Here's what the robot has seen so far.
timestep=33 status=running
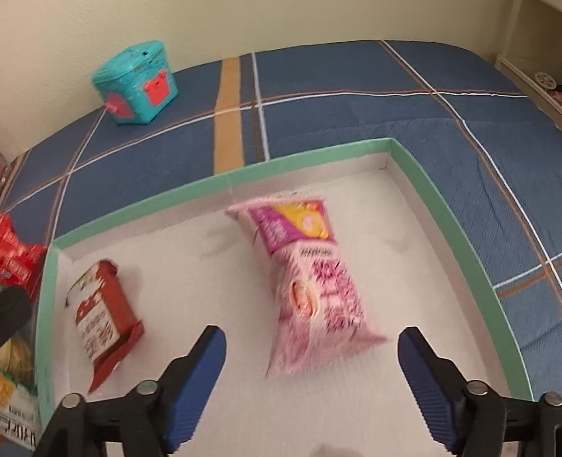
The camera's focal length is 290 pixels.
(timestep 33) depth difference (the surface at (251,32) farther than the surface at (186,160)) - 0.101 m.
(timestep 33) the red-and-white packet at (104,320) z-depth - 0.150 m.
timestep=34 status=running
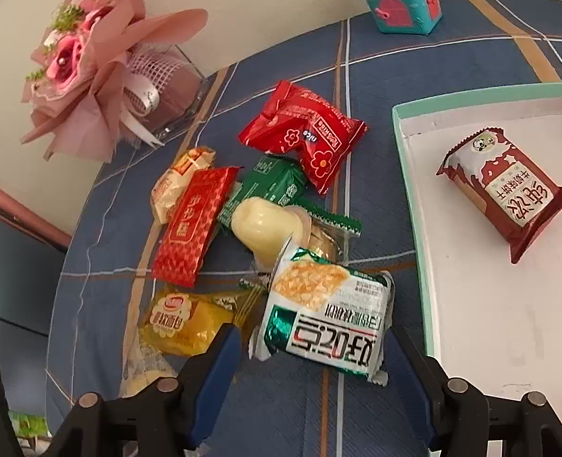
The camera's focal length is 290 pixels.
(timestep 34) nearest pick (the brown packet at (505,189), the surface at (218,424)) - The brown packet at (505,189).
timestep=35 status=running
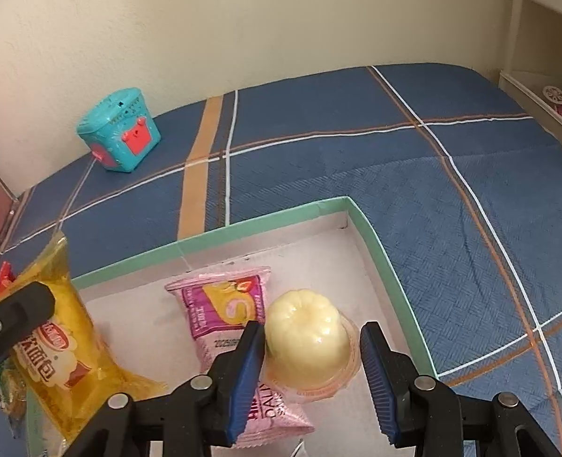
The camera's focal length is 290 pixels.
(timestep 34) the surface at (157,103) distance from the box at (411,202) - 0.329 m.
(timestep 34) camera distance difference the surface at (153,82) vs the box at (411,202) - 0.169 m.
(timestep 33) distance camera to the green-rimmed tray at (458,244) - 0.150 m.
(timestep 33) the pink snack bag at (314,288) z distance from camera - 0.129 m.
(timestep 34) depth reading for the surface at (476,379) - 0.108 m.
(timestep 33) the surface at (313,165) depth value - 0.203 m.
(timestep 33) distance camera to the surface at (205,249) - 0.197 m.
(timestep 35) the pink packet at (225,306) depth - 0.143 m.
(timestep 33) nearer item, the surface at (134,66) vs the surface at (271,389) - The surface at (271,389).
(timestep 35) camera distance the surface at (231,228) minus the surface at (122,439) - 0.144 m.
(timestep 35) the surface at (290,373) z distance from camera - 0.100 m.
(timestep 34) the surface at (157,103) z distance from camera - 0.324 m.
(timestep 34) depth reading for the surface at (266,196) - 0.213 m.
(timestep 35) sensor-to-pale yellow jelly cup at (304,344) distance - 0.093 m.
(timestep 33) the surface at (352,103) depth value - 0.268 m.
